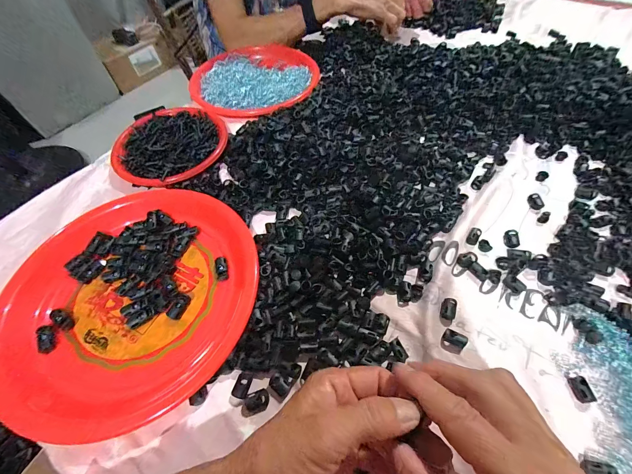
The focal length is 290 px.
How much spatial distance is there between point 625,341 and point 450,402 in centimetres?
22.1

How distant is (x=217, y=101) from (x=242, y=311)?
36.5 cm

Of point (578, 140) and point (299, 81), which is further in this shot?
point (299, 81)

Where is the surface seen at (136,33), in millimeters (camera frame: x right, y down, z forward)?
(-856, -972, 1371)

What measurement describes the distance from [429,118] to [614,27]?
50.7 cm

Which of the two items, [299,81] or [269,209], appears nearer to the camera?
[269,209]

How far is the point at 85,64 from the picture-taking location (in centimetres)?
125.6

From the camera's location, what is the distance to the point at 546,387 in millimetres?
251

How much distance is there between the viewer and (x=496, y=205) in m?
0.358

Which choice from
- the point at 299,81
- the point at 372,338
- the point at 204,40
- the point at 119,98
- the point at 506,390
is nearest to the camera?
the point at 506,390

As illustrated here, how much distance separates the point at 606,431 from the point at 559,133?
0.367 meters

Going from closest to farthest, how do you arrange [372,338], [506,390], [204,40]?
[506,390] < [372,338] < [204,40]

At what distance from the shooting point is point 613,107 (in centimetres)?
39.1

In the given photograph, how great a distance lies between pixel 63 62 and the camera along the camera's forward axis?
3.890 feet

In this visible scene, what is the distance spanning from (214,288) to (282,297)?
0.259ft

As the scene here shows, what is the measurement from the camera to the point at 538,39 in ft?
1.878

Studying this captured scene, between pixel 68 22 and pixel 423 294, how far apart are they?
1708 mm

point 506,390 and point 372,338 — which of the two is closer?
point 506,390

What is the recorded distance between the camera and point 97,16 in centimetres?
126.8

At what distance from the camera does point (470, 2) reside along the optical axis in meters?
0.631

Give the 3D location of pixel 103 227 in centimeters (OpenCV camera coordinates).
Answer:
(-26.1, -1.2, 35.3)

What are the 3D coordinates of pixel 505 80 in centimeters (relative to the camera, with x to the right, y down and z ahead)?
(29.0, -23.9, 44.0)

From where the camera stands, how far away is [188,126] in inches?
16.60
